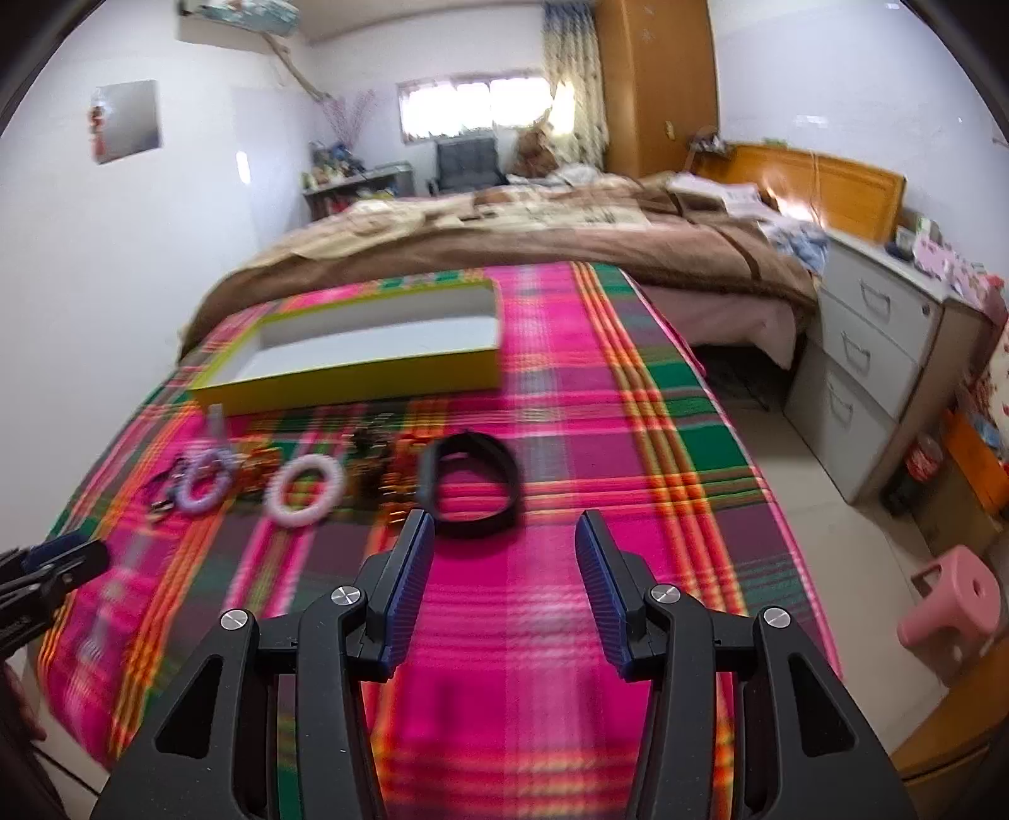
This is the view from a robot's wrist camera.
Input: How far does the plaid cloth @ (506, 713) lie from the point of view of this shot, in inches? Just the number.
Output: 4.5
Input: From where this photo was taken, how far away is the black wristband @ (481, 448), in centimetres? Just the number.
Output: 21.3
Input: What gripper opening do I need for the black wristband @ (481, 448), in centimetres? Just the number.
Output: 5.2
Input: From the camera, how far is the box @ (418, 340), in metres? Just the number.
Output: 0.344
